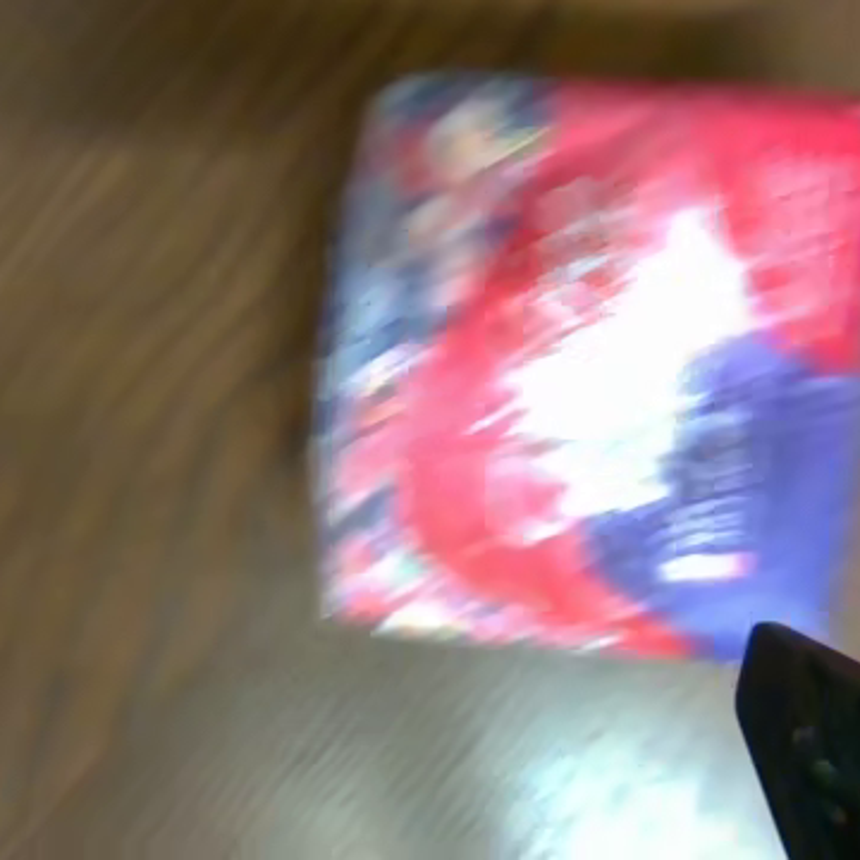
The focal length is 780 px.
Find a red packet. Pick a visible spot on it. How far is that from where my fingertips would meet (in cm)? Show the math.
Where the fingertips would meet: pixel (323, 711), depth: about 9.5 cm
Red packet: pixel (605, 359), depth: about 17.0 cm
Ahead = object depth - fingertip depth = 17.0 - 9.5 = 7.5 cm
Right of the fingertips: about 6.2 cm
Down from the fingertips: about -5.0 cm
Straight-line distance = sqrt(ahead^2 + right^2 + down^2) = sqrt(7.5^2 + 6.2^2 + (-5.0)^2) = 10.9 cm
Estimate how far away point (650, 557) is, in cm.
17.6
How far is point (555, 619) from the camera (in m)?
0.183
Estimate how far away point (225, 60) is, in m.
0.229
